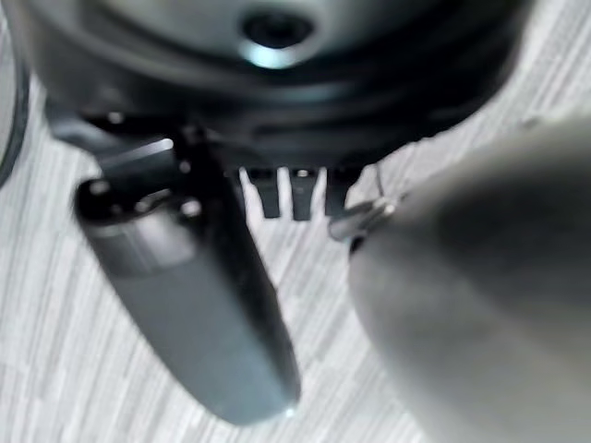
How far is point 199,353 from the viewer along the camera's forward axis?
66mm

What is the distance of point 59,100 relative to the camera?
5.2 centimetres

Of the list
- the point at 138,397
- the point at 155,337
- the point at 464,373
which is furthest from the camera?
the point at 138,397

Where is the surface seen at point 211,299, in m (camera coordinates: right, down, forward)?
(-0.018, 0.015, 0.061)

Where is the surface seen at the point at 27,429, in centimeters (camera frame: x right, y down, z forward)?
(-81.2, 60.4, 82.3)

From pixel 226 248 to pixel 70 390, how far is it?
1.01 metres

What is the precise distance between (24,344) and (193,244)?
3.432ft

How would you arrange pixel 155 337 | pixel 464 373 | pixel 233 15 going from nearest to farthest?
pixel 233 15 < pixel 155 337 < pixel 464 373

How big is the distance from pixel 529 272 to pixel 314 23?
10.7cm

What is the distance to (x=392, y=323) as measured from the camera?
11.4 cm

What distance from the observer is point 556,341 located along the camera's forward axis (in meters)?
0.09

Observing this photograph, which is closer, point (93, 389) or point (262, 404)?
point (262, 404)

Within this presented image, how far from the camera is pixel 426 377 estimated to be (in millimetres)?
97

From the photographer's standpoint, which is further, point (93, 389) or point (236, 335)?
point (93, 389)

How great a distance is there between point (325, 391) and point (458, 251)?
1.998ft

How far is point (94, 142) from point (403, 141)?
0.210 ft

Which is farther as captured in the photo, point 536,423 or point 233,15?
point 536,423

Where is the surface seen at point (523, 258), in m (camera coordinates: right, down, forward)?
(0.083, 0.010, 0.101)

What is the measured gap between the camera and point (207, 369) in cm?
6.9

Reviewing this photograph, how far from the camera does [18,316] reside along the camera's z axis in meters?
0.74

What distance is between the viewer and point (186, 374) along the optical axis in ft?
0.23

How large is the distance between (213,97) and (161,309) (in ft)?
0.15

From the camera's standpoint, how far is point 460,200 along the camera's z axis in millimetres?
122
